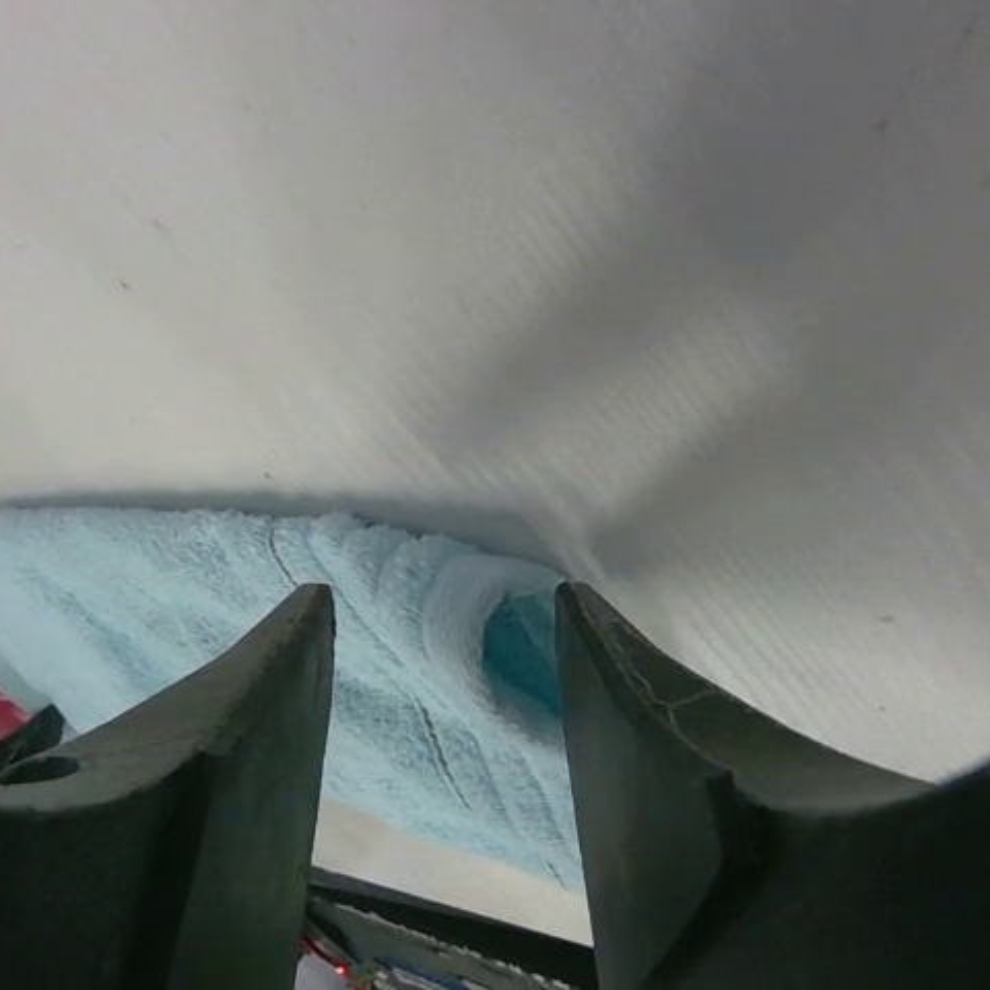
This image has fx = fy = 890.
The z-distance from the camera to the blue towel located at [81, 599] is 34.8 centimeters.
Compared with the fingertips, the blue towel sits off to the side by 14.3 centimeters left.
